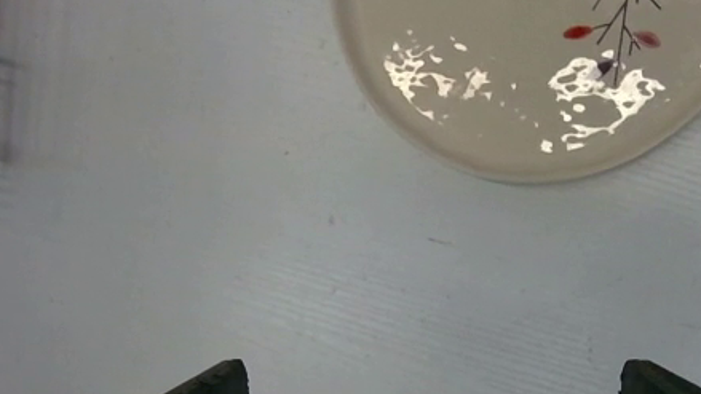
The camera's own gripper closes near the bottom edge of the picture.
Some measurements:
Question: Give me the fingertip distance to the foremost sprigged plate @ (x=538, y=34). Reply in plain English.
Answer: Straight-line range from the fingertips to the foremost sprigged plate @ (x=538, y=34): 213 mm.

